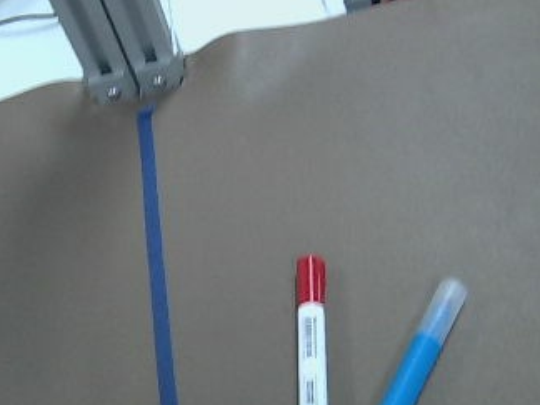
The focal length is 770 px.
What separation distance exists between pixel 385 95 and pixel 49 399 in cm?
28.7

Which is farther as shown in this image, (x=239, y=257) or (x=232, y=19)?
(x=232, y=19)

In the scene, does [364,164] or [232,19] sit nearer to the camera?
[364,164]

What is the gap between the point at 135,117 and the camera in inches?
21.26

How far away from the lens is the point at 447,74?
518mm

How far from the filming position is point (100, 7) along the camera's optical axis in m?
0.487

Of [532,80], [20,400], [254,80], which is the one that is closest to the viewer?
[20,400]

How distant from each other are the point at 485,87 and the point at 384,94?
0.207ft

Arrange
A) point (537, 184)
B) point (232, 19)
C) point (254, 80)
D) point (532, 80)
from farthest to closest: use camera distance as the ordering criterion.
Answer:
1. point (232, 19)
2. point (254, 80)
3. point (532, 80)
4. point (537, 184)

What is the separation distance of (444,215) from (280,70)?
6.27 inches

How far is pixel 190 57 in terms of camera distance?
0.562 m

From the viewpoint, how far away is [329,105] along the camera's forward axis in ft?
1.704

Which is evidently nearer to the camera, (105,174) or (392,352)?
(392,352)

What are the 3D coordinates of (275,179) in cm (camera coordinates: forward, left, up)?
(49.4, -0.3, 1.5)

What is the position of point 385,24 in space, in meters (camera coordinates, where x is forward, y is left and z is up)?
(0.550, -0.079, 0.122)

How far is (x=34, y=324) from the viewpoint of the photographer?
0.462m

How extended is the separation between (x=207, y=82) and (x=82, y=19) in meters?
0.099

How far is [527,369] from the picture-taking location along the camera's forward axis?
40.6cm

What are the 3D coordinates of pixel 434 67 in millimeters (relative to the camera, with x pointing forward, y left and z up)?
(524, -107, 88)

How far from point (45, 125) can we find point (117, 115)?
5.4 centimetres

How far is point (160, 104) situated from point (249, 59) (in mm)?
70

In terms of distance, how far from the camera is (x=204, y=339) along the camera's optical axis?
1.446ft

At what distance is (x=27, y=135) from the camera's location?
54.8cm
